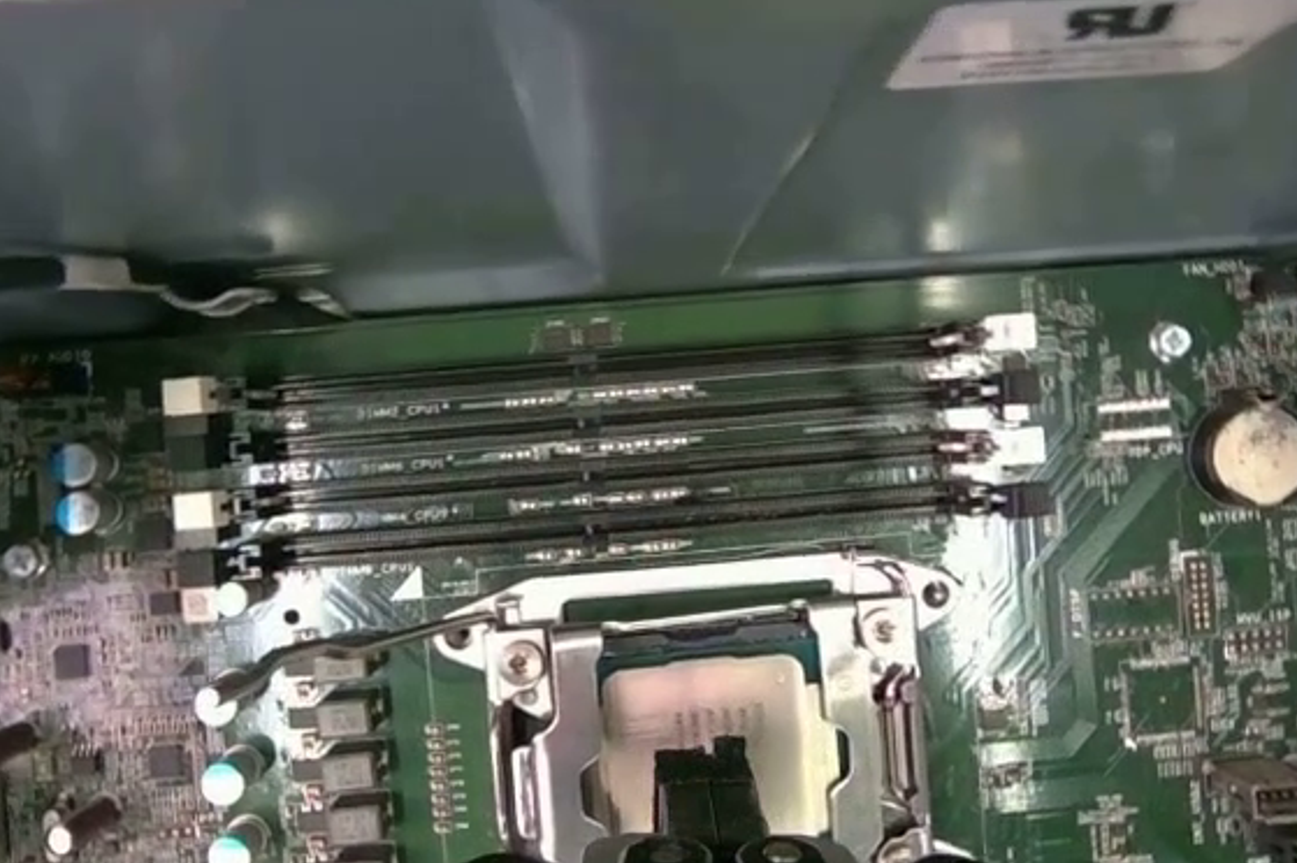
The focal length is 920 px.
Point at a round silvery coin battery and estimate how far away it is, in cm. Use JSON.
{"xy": [1251, 451], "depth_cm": 17.9}
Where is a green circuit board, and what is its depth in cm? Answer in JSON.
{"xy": [1214, 602], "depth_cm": 18.5}
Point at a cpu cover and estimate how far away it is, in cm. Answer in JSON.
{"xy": [544, 755], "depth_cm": 16.8}
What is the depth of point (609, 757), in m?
0.17
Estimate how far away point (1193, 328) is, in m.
0.18
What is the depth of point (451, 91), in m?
0.08
